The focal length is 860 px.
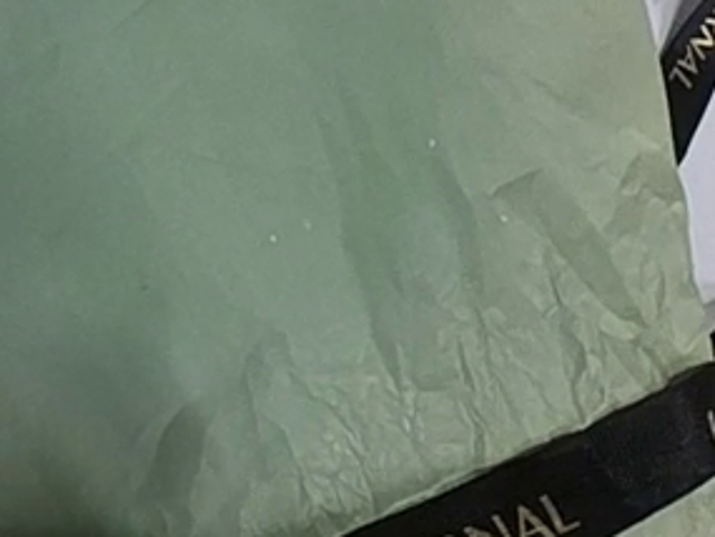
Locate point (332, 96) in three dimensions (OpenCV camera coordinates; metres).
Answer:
(-0.004, -0.032, 0.155)

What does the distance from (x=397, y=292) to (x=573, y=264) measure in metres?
0.05

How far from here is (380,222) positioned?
0.539 ft

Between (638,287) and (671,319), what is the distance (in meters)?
0.01

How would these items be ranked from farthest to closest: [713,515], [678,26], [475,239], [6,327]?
[678,26] > [713,515] > [475,239] > [6,327]

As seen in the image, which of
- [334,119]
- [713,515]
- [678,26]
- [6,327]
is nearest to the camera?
[6,327]

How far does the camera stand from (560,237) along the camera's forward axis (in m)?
0.19

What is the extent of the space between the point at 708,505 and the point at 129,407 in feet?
0.48

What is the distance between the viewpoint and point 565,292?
0.622ft

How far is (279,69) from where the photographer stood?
149mm

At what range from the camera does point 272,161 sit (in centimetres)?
15.0

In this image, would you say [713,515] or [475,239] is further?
[713,515]

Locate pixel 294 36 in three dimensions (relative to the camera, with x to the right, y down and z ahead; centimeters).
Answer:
(-1.1, -4.2, 15.0)

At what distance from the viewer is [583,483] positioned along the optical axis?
0.597ft

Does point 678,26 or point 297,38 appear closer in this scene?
point 297,38

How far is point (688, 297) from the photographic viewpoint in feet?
0.67

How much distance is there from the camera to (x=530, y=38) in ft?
0.61

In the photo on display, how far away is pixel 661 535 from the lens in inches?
7.87

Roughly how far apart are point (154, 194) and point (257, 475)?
0.185ft

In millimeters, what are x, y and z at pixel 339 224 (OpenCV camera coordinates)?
(-3, -8, 158)

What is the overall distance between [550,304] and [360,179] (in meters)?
0.06

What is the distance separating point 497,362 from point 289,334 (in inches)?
1.96
